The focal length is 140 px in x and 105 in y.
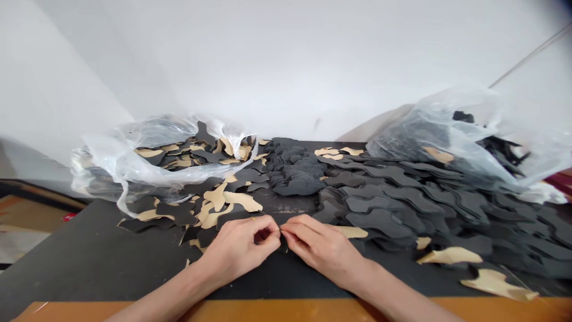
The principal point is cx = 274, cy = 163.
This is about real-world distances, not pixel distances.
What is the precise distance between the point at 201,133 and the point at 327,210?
0.407 m

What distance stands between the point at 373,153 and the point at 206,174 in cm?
54.8

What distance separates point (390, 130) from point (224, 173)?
0.539 m

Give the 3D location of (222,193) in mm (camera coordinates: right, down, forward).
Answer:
(-114, 87, 311)

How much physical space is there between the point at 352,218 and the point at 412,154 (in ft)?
1.038

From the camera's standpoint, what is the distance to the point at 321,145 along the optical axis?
563 mm

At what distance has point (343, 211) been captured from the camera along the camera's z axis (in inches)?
10.84

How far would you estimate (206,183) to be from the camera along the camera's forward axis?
343mm

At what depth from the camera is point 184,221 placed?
0.869 feet

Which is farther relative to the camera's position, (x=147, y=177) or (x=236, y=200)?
(x=236, y=200)

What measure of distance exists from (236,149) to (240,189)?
137 millimetres

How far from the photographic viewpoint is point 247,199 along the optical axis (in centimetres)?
31.8

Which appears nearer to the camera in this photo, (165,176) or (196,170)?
(165,176)

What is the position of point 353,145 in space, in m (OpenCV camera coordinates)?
(0.329, -0.100, 0.584)

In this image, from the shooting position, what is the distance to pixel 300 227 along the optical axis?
199 millimetres

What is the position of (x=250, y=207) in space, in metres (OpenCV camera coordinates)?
(-0.050, 0.123, 0.304)

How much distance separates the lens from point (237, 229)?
18.8 cm

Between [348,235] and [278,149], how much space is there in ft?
1.059

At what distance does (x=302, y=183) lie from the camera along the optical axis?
0.323 meters

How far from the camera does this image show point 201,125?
0.389 m
